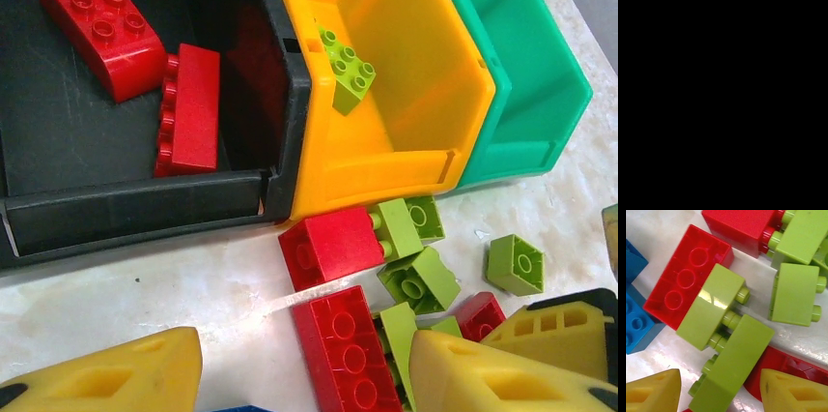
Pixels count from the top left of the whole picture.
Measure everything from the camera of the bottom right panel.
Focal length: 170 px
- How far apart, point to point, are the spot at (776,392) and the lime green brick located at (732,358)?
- 3.1 cm.
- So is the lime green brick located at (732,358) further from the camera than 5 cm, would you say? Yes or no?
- Yes.
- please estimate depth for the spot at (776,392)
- 7.0 cm.
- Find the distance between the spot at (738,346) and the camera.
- 9.5 cm.
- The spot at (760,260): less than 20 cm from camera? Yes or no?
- Yes.
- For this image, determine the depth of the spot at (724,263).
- 11.2 cm.
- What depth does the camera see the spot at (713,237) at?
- 10.5 cm.
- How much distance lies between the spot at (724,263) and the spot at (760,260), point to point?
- 2.9 cm.
